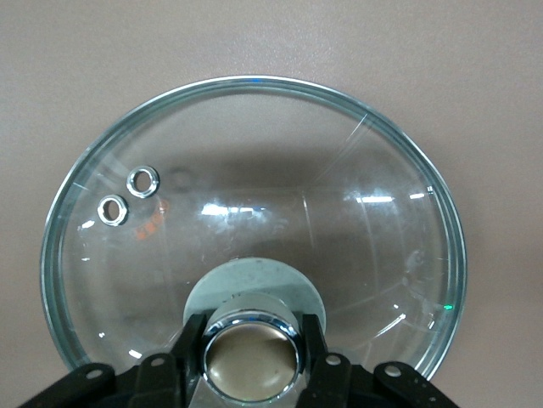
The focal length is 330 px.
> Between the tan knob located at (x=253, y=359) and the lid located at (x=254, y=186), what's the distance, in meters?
0.097 m
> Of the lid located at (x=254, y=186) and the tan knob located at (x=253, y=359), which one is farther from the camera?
the lid
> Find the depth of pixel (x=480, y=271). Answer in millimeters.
211 mm
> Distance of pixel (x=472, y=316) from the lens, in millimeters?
219 mm
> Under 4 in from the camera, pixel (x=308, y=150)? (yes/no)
no
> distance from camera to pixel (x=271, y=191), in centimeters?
19.7 cm
